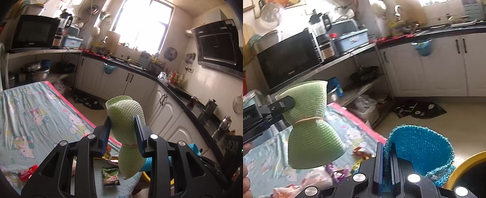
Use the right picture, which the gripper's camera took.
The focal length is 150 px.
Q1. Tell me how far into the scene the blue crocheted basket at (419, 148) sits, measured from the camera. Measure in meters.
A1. Approximately 0.123 metres.

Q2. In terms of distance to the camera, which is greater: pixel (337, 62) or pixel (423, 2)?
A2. Pixel (423, 2).

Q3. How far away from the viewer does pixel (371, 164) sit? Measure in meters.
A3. Approximately 0.093 metres.

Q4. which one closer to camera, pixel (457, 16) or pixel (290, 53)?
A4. Pixel (290, 53).

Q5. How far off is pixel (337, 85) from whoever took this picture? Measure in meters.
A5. Approximately 1.388 metres.

